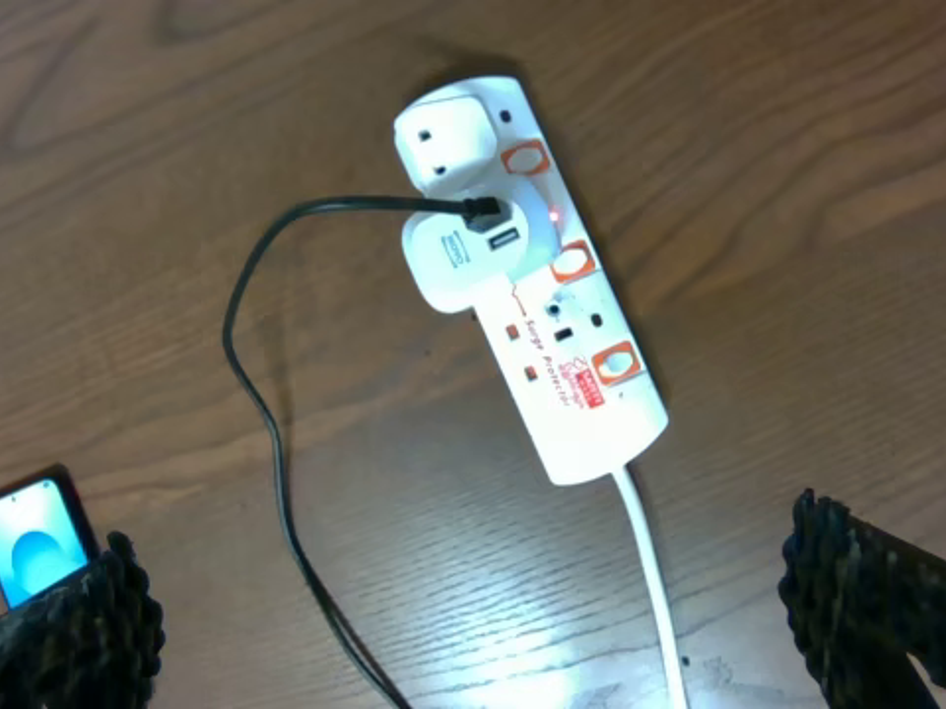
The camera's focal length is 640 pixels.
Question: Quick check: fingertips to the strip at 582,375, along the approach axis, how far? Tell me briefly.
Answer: The approach-axis offset between the TCP and the strip at 582,375 is 20.8 cm.

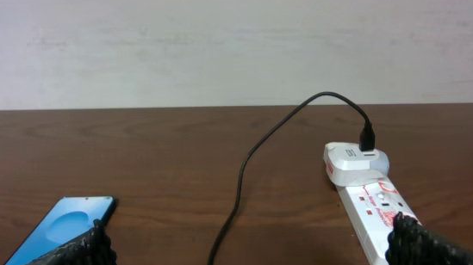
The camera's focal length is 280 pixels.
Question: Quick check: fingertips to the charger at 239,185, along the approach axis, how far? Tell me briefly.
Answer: The approach-axis offset between the TCP and the charger at 239,185 is 23.3 cm.

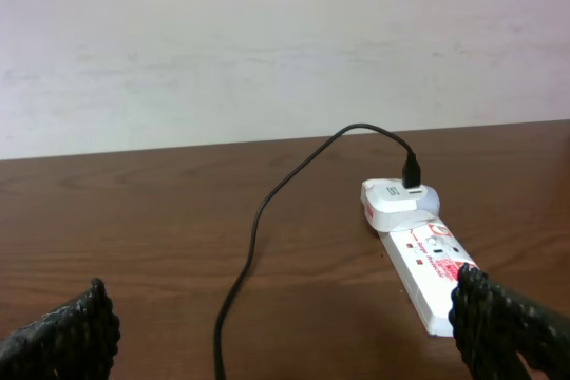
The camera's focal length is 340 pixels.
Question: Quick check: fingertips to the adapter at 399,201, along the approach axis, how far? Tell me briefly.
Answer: The approach-axis offset between the TCP and the adapter at 399,201 is 22.3 cm.

